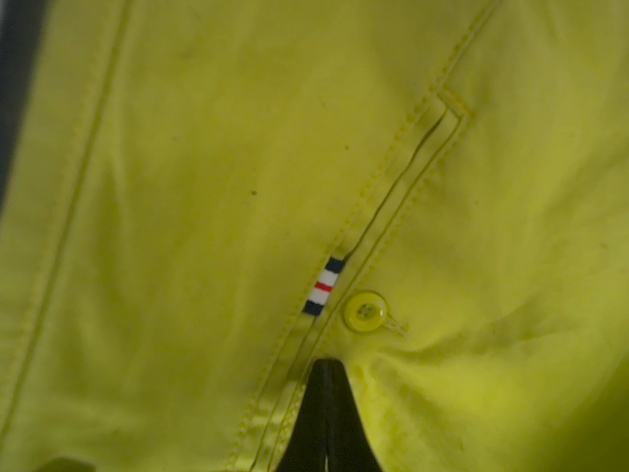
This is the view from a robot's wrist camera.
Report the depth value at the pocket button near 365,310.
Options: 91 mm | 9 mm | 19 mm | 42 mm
91 mm
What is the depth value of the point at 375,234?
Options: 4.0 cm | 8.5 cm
8.5 cm
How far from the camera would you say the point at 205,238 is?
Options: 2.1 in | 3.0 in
3.0 in
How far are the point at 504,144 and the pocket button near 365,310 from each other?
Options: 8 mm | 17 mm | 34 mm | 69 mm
69 mm
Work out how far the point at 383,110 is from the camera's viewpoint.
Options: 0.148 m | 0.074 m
0.074 m
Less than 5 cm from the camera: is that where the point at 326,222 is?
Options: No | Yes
No
